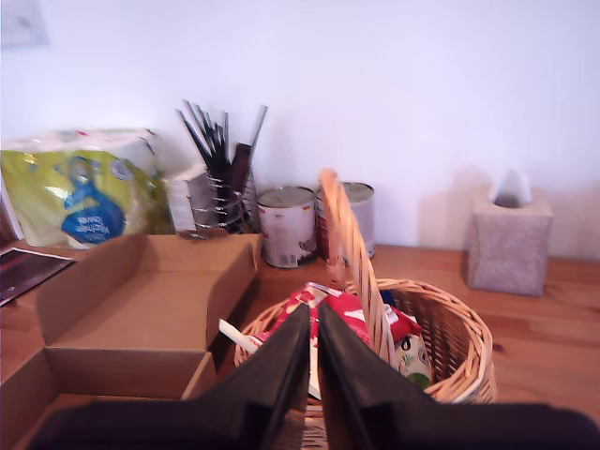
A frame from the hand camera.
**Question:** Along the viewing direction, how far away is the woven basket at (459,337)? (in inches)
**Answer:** I'd estimate 15.5 in.

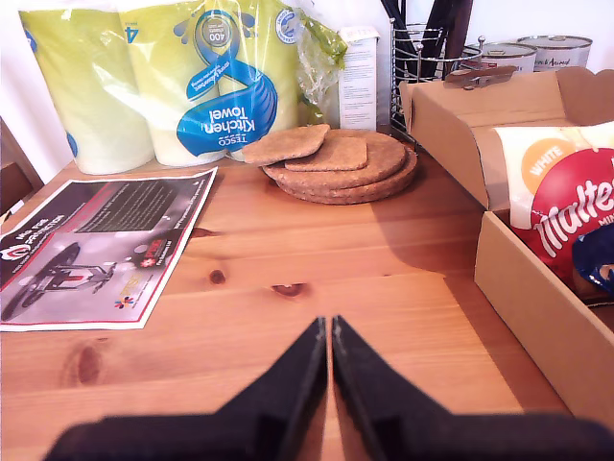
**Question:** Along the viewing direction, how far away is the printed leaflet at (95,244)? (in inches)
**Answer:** I'd estimate 18.2 in.

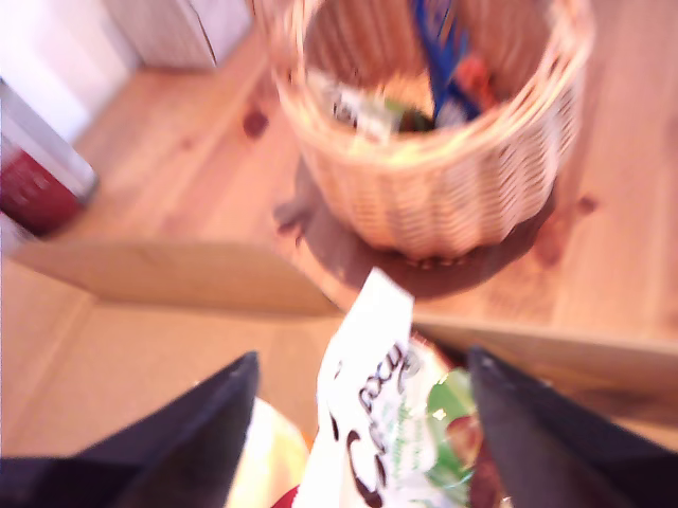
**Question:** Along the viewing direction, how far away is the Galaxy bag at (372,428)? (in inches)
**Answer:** I'd estimate 8.1 in.

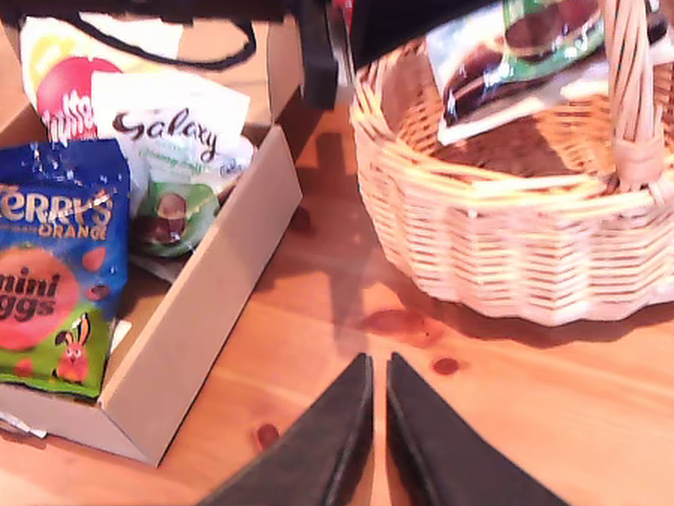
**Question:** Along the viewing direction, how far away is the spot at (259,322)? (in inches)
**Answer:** I'd estimate 16.2 in.

